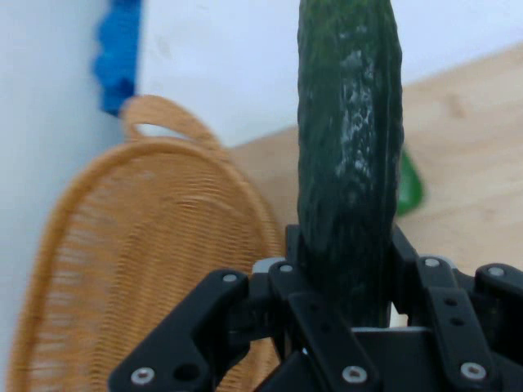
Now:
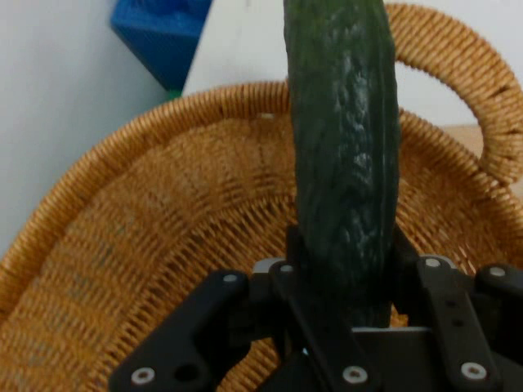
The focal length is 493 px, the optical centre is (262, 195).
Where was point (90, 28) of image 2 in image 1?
[88, 125]
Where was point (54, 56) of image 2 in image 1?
[67, 151]
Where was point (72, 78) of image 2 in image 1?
[84, 160]
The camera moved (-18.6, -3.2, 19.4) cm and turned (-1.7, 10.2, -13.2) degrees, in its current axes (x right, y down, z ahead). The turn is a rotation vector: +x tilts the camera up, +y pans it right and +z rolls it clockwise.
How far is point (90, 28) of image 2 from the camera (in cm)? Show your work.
In image 1: (88, 125)
Lens distortion: small
Without the rotation = (88, 125) rotated by (1.7, -10.2, 13.2) degrees = (6, 52)
Disparity in x = 6 - 90 = -84 px
Pixels from centre = 6 - 262 = -256 px
Depth = (focal length * move right - pixels from centre * move ahead) / disparity = (493 * (-18.6) - (-256) * 19.4) / (-84) = (-9169.8 - (-4966.4)) / (-84) = -4203.4 / (-84) = 50.0 cm
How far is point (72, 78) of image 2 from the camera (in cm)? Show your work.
In image 1: (84, 160)
Lens distortion: small
Without the rotation = (84, 160) rotated by (1.7, -10.2, 13.2) degrees = (-7, 88)
Disparity in x = -7 - 72 = -79 px
Pixels from centre = -7 - 262 = -269 px
Depth = (focal length * move right - pixels from centre * move ahead) / disparity = (493 * (-18.6) - (-269) * 19.4) / (-79) = (-9169.8 - (-5218.6)) / (-79) = -3951.2 / (-79) = 50.0 cm
